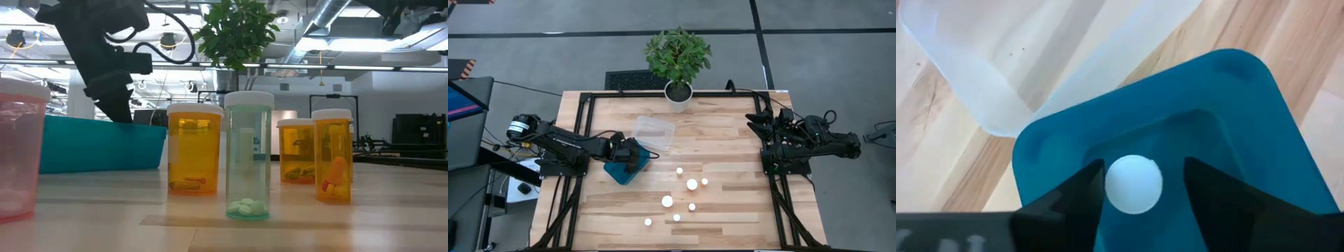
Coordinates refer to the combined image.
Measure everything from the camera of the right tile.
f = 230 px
### Quick one: is the white-capped bottle at (1134, 183) under 13 millimeters wide? Return a boolean.
False

### Quick one: depth of the white-capped bottle at (1134, 183)? Measure in mm.
96

